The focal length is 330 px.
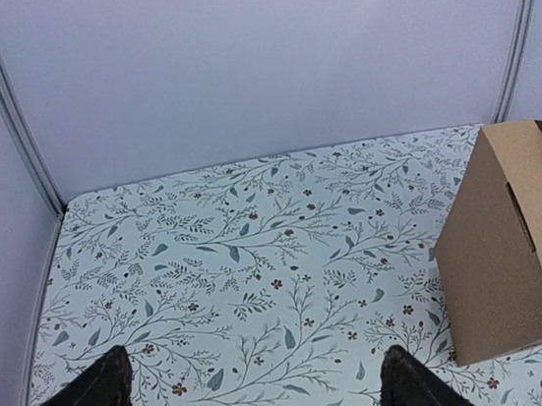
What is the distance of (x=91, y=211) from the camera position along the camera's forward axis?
2.054 ft

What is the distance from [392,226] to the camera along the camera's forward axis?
56.2 centimetres

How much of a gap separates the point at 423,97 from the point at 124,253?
737 millimetres

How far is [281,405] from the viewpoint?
0.356m

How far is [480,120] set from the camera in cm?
82.3

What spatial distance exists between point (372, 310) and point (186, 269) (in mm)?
291

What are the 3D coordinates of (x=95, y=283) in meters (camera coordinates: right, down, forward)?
(-0.289, 0.136, 0.495)

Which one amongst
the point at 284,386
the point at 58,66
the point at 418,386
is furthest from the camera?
the point at 58,66

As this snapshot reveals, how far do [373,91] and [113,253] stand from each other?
0.623m

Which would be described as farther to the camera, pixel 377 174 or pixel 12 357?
pixel 377 174

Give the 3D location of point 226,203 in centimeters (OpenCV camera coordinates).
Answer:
(-8.3, 0.0, 62.8)

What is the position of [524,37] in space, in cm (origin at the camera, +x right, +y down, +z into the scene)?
(67.8, -42.8, 63.9)

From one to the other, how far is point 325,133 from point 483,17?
502mm

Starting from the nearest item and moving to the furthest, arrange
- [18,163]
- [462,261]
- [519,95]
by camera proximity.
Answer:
[462,261] → [18,163] → [519,95]

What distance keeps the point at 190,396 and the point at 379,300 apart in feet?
0.956

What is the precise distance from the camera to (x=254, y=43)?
567 mm

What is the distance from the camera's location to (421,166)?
687 mm

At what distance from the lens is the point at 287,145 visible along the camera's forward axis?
0.733 metres

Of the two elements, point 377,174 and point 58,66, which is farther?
point 377,174

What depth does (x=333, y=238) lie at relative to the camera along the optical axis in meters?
0.552

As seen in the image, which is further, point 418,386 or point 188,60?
point 188,60

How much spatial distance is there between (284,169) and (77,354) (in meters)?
0.519

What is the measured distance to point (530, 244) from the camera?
202 mm
